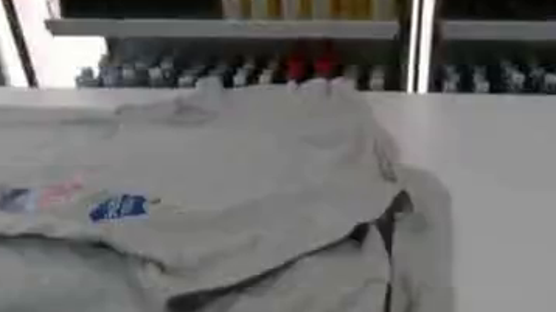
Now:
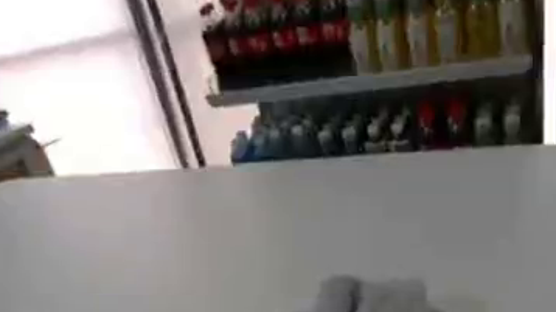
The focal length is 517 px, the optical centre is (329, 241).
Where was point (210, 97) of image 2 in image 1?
[49, 22]
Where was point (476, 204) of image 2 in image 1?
[380, 140]
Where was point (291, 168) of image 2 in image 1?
[173, 95]
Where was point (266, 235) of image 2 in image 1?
[157, 159]
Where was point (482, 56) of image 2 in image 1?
[352, 17]
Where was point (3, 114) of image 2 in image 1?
out of view
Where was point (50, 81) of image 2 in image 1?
out of view
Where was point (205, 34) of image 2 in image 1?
out of view
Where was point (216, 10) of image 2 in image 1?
out of view
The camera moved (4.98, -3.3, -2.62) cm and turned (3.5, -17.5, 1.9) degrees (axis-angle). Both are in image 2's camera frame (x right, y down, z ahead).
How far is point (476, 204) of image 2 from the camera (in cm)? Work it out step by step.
Same point in image 1: (380, 140)
Lens distortion: small
Without the rotation = (380, 140) rotated by (-3.5, 17.5, -1.9) degrees = (545, 161)
Disparity in x = 545 - 476 = 69 px
Pixels from centre = 545 - 329 = 216 px
Depth = (focal length · move right - pixels from centre · move ahead) / disparity = (517 · 4.98 - 216 · (-2.62)) / 69 = (2574.66 - (-565.92)) / 69 = 3140.58 / 69 = 45.5 cm
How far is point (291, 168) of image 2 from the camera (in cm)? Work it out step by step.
Same point in image 1: (173, 95)
Lens distortion: small
Without the rotation = (173, 95) rotated by (-3.5, 17.5, -1.9) degrees = (333, 137)
Disparity in x = 333 - 291 = 42 px
Pixels from centre = 333 - 329 = 4 px
Depth = (focal length · move right - pixels from centre · move ahead) / disparity = (517 · 4.98 - 4 · (-2.62)) / 42 = (2574.66 - (-10.48)) / 42 = 2585.14 / 42 = 61.6 cm
